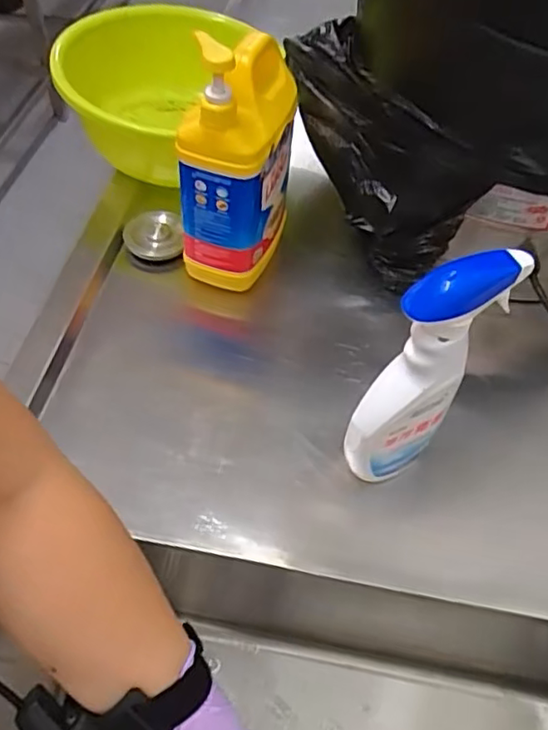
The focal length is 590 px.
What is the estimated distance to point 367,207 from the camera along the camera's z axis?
0.71 meters

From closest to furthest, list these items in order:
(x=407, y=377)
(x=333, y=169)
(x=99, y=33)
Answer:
(x=407, y=377) → (x=333, y=169) → (x=99, y=33)

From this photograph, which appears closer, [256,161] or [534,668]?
[256,161]

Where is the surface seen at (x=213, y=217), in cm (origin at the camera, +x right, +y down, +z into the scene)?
(-6.5, -15.8, 62.3)

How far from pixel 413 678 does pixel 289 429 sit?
0.33 m

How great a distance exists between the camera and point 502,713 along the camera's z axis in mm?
680

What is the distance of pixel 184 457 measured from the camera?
58.7 centimetres

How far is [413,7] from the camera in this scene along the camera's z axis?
2.281ft

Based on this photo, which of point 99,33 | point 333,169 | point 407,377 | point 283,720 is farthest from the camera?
point 99,33

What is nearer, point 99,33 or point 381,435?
point 381,435

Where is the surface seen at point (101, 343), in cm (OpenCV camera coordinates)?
(-19.8, -2.5, 67.7)

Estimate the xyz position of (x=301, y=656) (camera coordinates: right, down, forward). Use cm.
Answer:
(3.0, 32.8, 69.9)

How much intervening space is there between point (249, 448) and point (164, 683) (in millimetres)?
267

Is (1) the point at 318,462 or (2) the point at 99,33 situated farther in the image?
(2) the point at 99,33

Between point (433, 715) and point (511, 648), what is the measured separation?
11.7 cm

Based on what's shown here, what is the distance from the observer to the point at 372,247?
2.422 feet

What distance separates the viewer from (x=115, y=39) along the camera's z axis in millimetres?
884

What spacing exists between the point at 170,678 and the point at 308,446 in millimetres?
281

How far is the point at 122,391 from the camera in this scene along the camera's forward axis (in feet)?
2.09

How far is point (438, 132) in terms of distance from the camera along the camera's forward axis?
60.3cm

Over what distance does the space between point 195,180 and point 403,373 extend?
0.954 ft

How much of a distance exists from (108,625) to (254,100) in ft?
1.55

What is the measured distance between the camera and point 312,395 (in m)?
0.64
